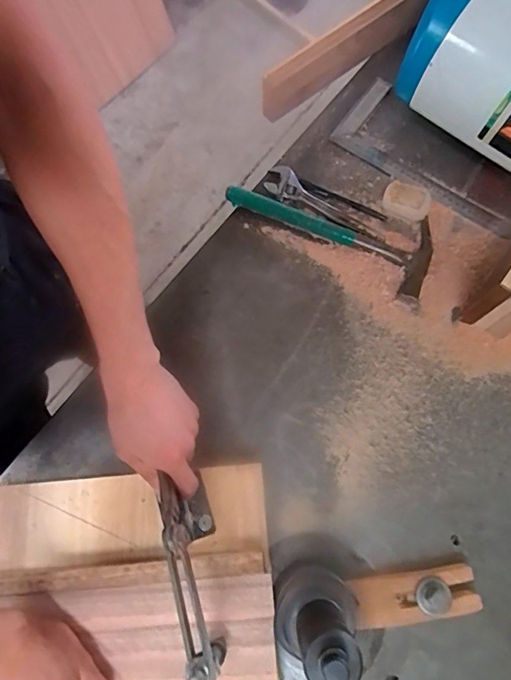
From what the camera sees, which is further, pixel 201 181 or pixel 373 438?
pixel 201 181

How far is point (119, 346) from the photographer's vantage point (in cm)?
41.3

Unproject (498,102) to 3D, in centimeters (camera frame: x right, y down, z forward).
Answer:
(30.1, -29.3, 56.5)

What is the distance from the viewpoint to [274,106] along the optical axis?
27.01 inches

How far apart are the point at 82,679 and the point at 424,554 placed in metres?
0.377

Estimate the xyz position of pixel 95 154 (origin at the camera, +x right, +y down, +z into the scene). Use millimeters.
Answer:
(-109, -126, 311)

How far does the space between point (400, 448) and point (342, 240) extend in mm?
289

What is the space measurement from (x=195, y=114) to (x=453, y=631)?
72.89 inches

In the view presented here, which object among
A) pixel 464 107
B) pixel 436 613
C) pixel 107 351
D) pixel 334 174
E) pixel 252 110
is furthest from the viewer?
pixel 252 110

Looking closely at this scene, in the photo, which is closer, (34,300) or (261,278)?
(34,300)

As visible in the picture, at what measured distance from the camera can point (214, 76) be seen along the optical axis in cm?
188.5

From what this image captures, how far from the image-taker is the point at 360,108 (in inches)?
28.13

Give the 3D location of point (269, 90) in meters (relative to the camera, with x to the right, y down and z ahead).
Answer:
(0.021, -0.369, 0.676)

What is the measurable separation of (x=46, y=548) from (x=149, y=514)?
11.7 centimetres

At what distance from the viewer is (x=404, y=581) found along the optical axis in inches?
19.88

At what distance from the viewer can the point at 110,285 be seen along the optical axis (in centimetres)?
36.7

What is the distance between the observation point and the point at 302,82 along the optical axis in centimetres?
69.2

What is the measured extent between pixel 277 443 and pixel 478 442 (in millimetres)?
248

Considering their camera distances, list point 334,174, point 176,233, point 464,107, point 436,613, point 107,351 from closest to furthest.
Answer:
point 107,351
point 436,613
point 464,107
point 334,174
point 176,233

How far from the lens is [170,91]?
1853 mm

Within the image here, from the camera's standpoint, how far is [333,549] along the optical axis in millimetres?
527

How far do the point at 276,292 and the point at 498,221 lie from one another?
33.7cm

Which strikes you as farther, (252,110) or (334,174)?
(252,110)
